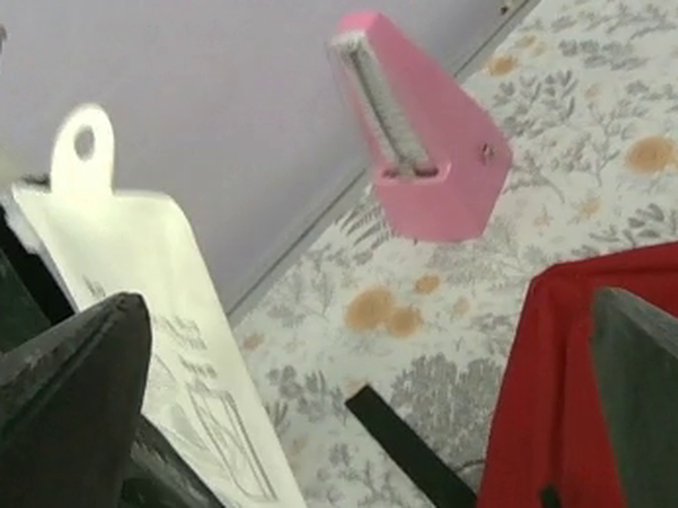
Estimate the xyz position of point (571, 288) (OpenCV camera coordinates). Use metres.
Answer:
(0.142, 0.021, 0.512)

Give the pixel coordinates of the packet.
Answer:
(161, 294)

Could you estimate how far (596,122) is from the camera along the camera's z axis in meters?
0.728

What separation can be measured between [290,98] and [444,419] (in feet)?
1.289

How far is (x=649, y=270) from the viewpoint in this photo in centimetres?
51.8

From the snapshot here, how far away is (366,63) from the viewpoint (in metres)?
0.641

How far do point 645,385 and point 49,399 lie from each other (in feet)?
0.260

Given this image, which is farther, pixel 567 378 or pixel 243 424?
pixel 567 378

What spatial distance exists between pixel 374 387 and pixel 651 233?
24.3 centimetres

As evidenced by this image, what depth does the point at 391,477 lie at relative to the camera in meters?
0.610

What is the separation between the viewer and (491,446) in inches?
20.53

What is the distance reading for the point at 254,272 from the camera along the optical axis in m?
0.869

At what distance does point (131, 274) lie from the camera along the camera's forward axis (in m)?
0.201

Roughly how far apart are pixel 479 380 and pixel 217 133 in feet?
1.217

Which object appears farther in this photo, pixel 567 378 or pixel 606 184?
pixel 606 184

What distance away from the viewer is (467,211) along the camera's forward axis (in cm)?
70.0

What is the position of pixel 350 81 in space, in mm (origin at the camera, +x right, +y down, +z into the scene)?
(10, -136, 659)

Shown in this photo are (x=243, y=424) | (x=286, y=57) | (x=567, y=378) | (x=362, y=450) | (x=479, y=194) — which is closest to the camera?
(x=243, y=424)
